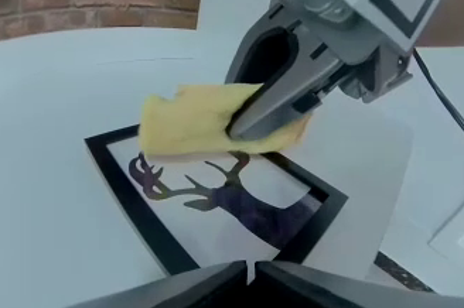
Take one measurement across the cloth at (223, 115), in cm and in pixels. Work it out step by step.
Real size ≈ 5.6 cm
Endpoints: (223, 85), (225, 153)
Size in pixels = √((225 − 223)² + (153 − 85)²) = 68 px
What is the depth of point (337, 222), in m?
0.16
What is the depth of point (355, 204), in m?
0.19
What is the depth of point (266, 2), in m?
0.38
